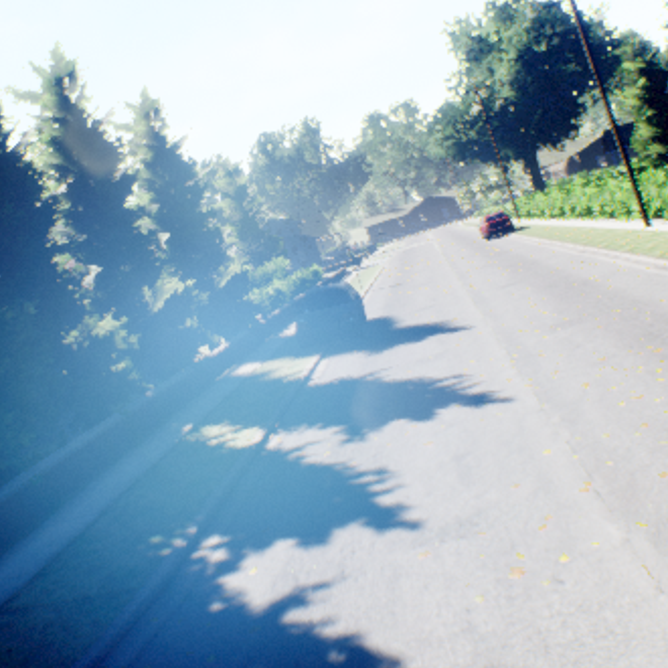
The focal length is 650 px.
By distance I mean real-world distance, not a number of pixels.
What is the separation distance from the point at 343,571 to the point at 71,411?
10.2m

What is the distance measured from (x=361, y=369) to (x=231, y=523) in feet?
24.4

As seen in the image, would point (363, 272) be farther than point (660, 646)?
Yes

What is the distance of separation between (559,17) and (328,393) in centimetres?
7135

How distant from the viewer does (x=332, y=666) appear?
5080 mm

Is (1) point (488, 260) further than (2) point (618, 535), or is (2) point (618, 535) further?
(1) point (488, 260)

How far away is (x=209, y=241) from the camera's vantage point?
24490 mm

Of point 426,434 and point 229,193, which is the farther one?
point 229,193

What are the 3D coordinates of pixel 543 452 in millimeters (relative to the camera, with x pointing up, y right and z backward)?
(-1252, 2258, -7883)

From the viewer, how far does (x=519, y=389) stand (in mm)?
10453

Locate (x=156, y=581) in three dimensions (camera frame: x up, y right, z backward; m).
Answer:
(-2.56, -1.89, -6.99)

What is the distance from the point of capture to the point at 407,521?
7111 mm

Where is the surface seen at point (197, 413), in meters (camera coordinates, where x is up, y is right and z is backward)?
(-1.82, -3.25, -15.21)

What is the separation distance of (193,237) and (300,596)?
1934 centimetres

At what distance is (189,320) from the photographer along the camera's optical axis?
20.0 meters

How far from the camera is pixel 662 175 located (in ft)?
80.4

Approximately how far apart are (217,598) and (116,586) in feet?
4.45

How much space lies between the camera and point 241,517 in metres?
8.47

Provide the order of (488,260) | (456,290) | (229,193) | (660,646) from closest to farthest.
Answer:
1. (660,646)
2. (456,290)
3. (488,260)
4. (229,193)

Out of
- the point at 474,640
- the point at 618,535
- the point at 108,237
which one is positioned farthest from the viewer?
the point at 108,237

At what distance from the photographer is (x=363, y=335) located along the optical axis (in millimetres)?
20274

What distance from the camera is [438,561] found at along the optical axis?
618 cm

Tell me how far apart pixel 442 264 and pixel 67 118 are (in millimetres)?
24608
